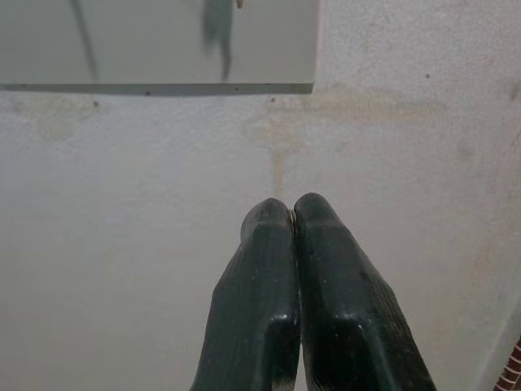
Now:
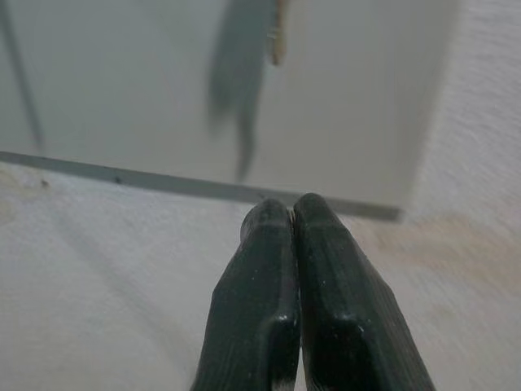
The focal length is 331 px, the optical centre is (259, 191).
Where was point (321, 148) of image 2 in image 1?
[266, 54]
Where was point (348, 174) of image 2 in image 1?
[282, 67]
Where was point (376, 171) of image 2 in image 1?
[295, 64]
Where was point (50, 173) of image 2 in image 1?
[99, 95]
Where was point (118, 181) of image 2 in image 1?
[148, 94]
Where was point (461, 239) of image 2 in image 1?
[344, 97]
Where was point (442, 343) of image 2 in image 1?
[346, 165]
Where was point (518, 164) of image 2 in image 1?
[360, 51]
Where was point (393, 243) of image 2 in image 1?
[311, 106]
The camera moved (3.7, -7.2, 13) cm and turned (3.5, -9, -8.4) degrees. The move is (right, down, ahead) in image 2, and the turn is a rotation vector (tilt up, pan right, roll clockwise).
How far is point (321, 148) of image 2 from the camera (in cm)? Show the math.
Same point in image 1: (266, 54)
Lens distortion: small
Without the rotation = (266, 54) rotated by (-3.5, 9, 8.4) degrees = (336, 81)
Disparity in y = 81 − 148 = -67 px
Pixels from centre = 81 − 191 = -110 px
Depth = (focal length × move down − pixels from centre × move ahead) / disparity = (331 × (-7.2) − (-110) × 13) / (-67) = (-2383.2 − (-1430)) / (-67) = -953.2 / (-67) = 14.2 cm
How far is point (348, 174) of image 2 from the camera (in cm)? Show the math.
Same point in image 1: (282, 67)
Lens distortion: small
Without the rotation = (282, 67) rotated by (-3.5, 9, 8.4) degrees = (351, 95)
Disparity in y = 95 − 174 = -79 px
Pixels from centre = 95 − 191 = -96 px
Depth = (focal length × move down − pixels from centre × move ahead) / disparity = (331 × (-7.2) − (-96) × 13) / (-79) = (-2383.2 − (-1248)) / (-79) = -1135.2 / (-79) = 14.4 cm
